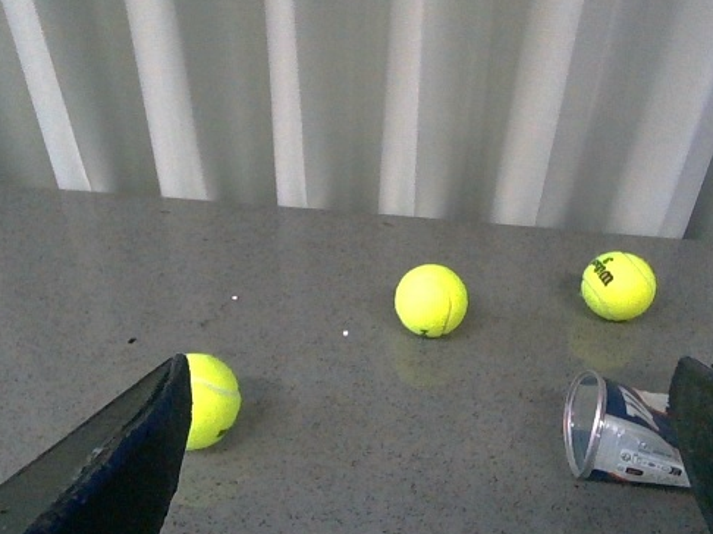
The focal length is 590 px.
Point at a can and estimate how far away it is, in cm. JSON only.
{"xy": [618, 432], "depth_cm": 38.7}
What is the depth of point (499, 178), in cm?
73.5
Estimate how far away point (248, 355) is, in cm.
51.7
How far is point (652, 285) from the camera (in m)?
0.567
